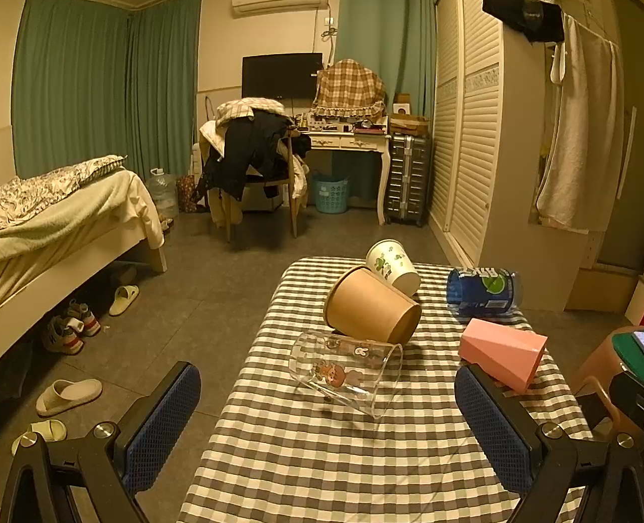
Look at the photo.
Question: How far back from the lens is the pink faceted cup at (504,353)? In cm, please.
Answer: The pink faceted cup at (504,353) sits about 27.5 cm away.

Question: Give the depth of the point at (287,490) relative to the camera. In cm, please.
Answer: The camera is 19.3 cm from the point at (287,490).

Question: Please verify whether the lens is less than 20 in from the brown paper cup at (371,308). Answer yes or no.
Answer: Yes.

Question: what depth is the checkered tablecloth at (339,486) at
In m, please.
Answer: 0.198 m or so.

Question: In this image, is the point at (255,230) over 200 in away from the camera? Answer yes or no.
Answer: No.

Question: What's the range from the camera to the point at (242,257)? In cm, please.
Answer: About 181.9 cm.

